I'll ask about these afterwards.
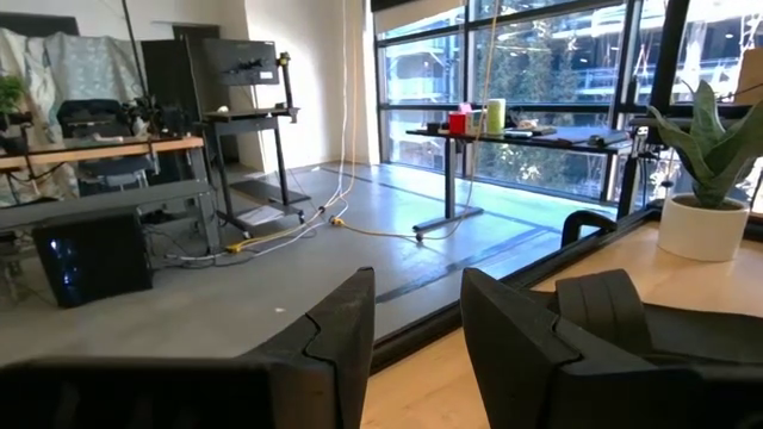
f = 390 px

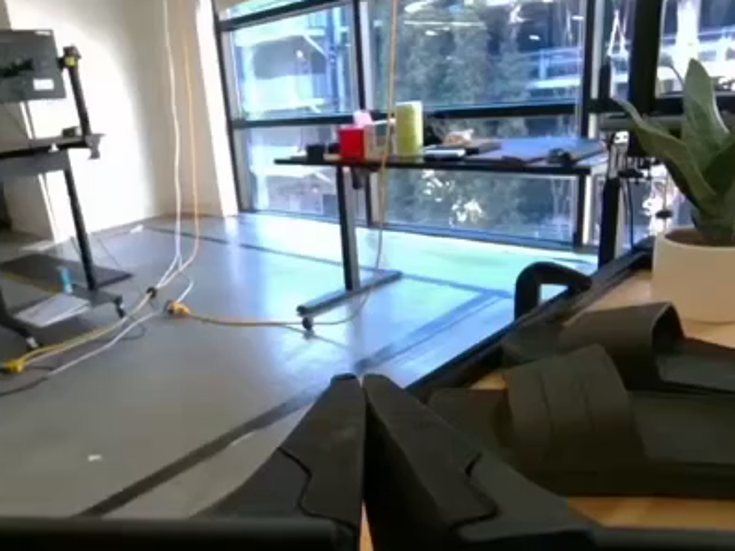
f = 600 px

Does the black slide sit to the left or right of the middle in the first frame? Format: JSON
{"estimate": "right"}
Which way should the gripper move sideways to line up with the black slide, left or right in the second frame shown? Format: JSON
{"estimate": "right"}
